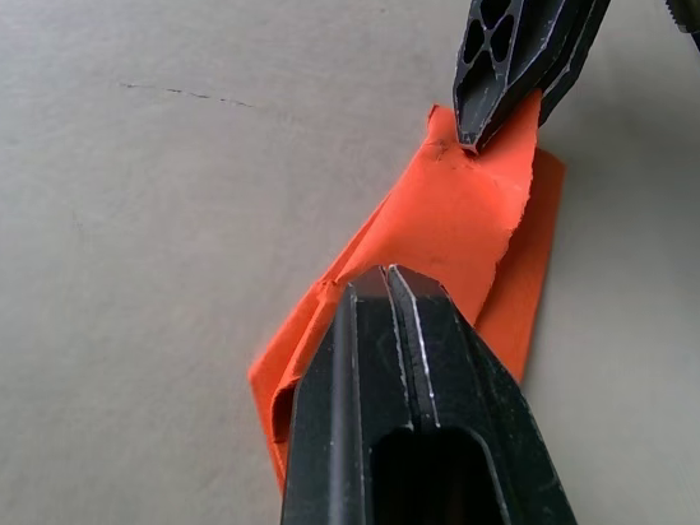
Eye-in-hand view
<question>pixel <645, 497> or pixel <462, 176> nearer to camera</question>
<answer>Pixel <645, 497>.</answer>
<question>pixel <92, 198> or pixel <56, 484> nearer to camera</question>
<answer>Pixel <56, 484>.</answer>
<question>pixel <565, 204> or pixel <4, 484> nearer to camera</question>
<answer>Pixel <4, 484>.</answer>
